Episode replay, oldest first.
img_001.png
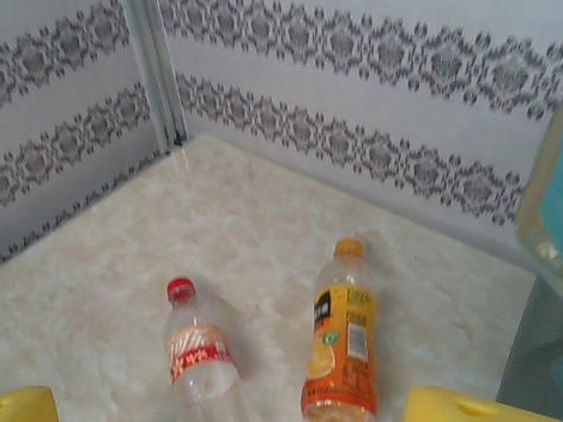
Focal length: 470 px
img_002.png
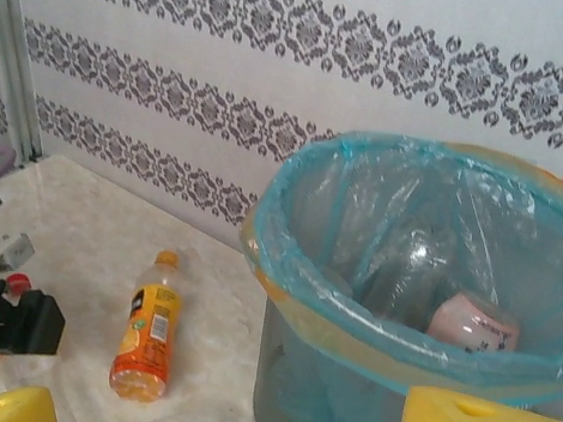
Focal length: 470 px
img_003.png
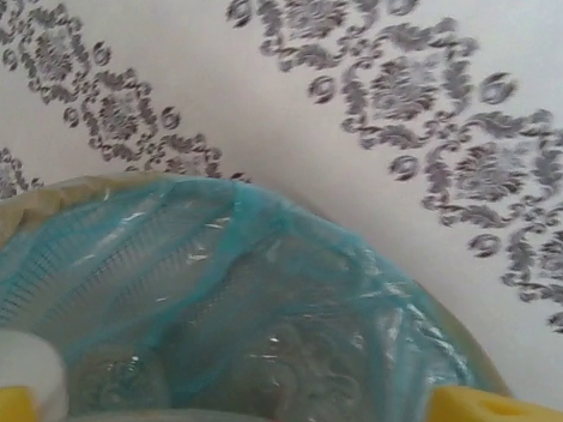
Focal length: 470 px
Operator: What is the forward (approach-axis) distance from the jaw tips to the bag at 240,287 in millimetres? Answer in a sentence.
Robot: Projected onto the approach axis, the distance from the fingertips to the bag at 240,287 comes to 112 millimeters.
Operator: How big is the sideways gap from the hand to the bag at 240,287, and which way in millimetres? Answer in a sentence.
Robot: Centering the tool tip on the bag at 240,287 calls for a sideways translation of 5 millimeters right.
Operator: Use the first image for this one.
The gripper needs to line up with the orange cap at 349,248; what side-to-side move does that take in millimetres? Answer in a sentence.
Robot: Measured left/right from the fingertips, the orange cap at 349,248 sits 134 millimeters right.
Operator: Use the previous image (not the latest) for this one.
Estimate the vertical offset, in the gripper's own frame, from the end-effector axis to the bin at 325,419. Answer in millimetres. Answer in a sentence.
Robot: The end-effector-frame vertical offset from the gripper line to the bin at 325,419 comes out to 232 millimeters down.
